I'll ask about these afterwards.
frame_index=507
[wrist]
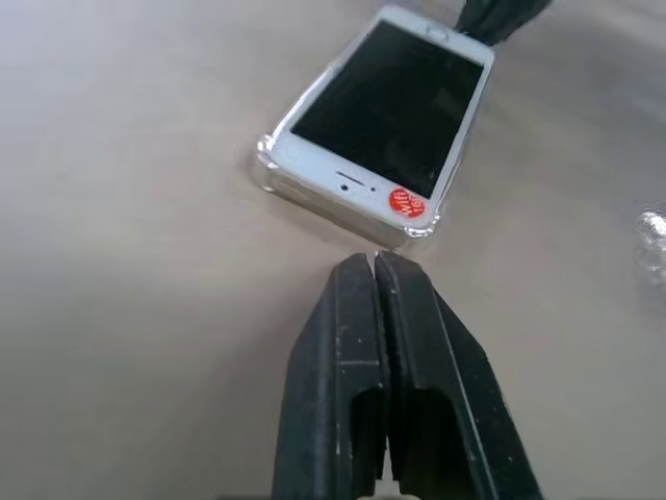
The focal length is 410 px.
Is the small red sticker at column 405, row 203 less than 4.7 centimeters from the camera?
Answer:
no
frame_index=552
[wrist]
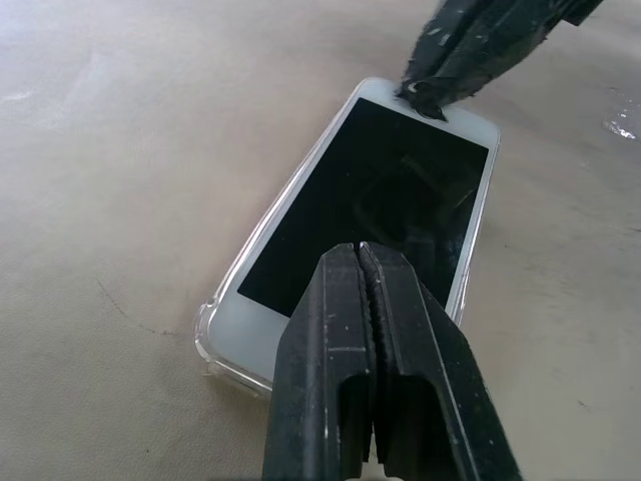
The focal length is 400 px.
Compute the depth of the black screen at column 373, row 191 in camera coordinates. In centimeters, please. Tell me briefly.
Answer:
About 13.0 centimeters.
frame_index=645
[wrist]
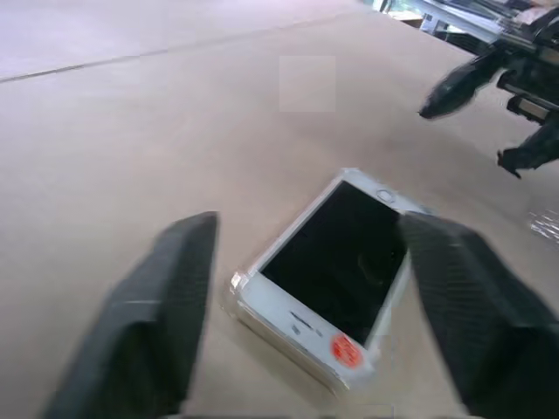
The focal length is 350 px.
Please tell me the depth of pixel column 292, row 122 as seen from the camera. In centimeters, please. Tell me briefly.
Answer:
Around 24.1 centimeters.
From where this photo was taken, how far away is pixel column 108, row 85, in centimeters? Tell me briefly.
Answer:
Somewhere near 20.6 centimeters.
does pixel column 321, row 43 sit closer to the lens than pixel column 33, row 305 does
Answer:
no
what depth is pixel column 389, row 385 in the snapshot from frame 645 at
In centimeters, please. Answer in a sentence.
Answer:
Its depth is about 12.5 centimeters.
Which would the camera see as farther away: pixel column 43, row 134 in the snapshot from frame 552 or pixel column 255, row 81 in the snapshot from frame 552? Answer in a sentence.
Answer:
That would be pixel column 255, row 81 in the snapshot from frame 552.
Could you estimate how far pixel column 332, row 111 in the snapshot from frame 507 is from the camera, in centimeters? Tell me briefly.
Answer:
13.0 centimeters, roughly.
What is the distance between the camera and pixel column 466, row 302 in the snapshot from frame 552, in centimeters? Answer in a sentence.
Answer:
Pixel column 466, row 302 in the snapshot from frame 552 sits about 11.4 centimeters away.
